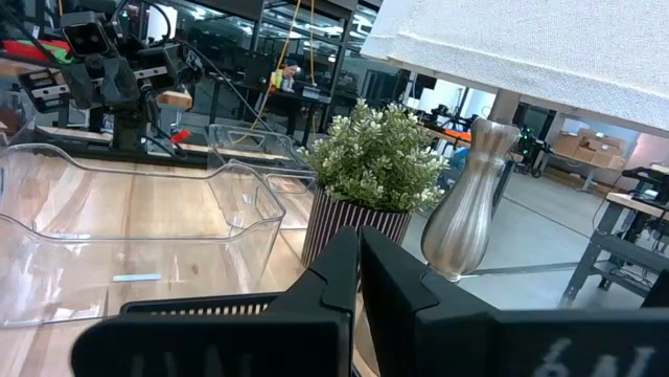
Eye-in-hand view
(1) What's the z-distance of the spot at pixel 90,263 from the camera in cm?
Solution: 36.3 centimetres
(2) Nearer to camera: the spot at pixel 278,47, or the spot at pixel 602,95?
Solution: the spot at pixel 602,95
(3) depth of the spot at pixel 402,355
I need it in cm.
Solution: 6.6 centimetres
(4) How much distance separates the camera from the spot at pixel 563,136 in cm?
Solution: 444.6 centimetres
(5) If I'm looking through this camera, how far away is the spot at pixel 605,283 in cm?
Solution: 254.2 centimetres
